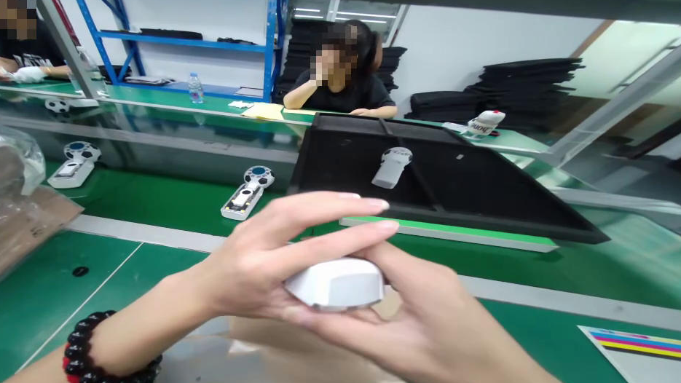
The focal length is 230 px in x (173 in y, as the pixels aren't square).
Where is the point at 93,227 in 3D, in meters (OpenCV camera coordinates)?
(-0.398, 0.075, 0.272)

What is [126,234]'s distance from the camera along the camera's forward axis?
0.28 m

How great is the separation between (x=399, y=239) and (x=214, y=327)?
33.0cm

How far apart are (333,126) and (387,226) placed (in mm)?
811

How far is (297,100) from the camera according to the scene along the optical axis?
1.17m

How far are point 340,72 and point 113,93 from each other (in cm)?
384.3

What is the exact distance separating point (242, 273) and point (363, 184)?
0.43m

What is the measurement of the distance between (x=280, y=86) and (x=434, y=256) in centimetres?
298.5

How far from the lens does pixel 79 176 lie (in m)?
0.35

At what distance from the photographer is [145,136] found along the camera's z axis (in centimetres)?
56.8

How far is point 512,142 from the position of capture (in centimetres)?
126.9

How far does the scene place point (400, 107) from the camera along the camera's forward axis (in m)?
3.20

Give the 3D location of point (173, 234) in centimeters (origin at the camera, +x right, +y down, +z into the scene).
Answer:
(-27.6, 9.4, 31.4)

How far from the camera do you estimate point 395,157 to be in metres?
0.58

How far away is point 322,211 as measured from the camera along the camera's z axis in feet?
0.39

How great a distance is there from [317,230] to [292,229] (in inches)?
11.63

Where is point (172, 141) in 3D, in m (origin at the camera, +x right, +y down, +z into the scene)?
(-0.512, -0.209, 0.603)

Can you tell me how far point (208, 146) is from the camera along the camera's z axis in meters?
0.62
